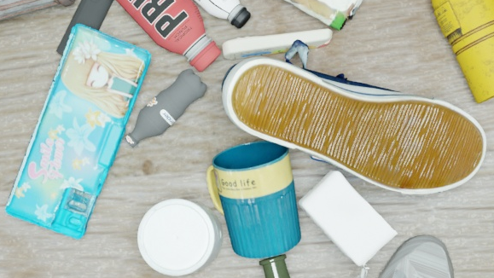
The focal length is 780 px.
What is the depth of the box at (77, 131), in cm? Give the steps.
Opposite edges: (115, 37), (43, 227)
Physical span parallel to the image plane ≈ 22.9 cm
Apparent span = √((115 - 43)² + (227 - 37)²) = 203 px
Depth = focal length · physical span / apparent span = 780 · 22.9 / 203 = 88.0 cm
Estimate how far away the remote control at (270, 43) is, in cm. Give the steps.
Opposite edges: (221, 50), (332, 36)
Physical span parallel to the image plane ≈ 12.7 cm
Apparent span = √((332 - 221)² + (50 - 36)²) = 112 px
Depth = focal length · physical span / apparent span = 780 · 12.7 / 112 = 88.4 cm
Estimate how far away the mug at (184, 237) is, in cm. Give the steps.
Opposite edges: (137, 237), (222, 237)
Physical span parallel to the image plane ≈ 9.2 cm
Apparent span = 222 - 137 = 85 px
Depth = focal length · physical span / apparent span = 780 · 9.2 / 85 = 84.4 cm
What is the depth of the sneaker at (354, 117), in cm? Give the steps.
Opposite edges: (222, 97), (482, 162)
Physical span parallel to the image plane ≈ 28.6 cm
Apparent span = √((482 - 222)² + (162 - 97)²) = 268 px
Depth = focal length · physical span / apparent span = 780 · 28.6 / 268 = 83.2 cm
